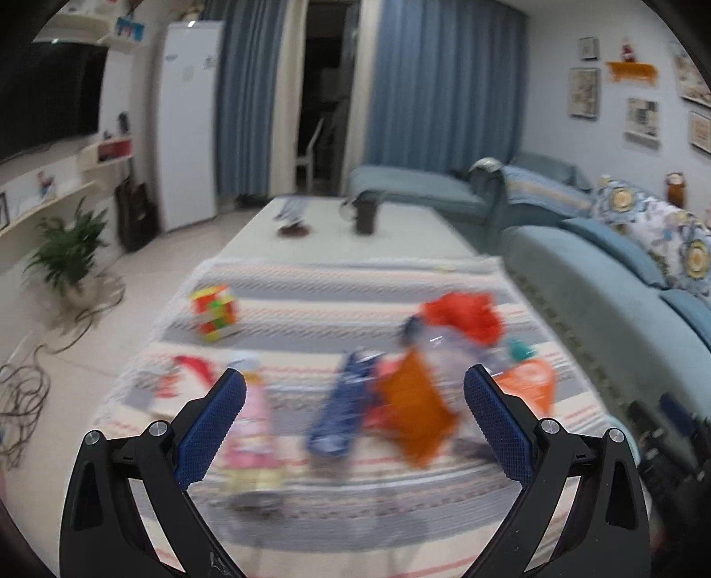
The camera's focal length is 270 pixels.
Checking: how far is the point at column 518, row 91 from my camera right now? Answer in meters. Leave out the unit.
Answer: 1.72
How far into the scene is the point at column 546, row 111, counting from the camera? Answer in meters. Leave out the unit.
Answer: 1.54
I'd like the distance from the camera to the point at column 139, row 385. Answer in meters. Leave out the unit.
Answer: 0.26
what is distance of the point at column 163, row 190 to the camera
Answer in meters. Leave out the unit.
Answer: 1.54
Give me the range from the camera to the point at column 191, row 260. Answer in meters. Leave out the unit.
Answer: 1.43
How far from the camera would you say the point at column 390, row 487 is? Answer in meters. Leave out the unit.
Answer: 0.21
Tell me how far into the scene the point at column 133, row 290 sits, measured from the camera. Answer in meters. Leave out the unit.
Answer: 1.12
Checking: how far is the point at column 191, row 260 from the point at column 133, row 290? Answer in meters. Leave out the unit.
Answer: 0.41
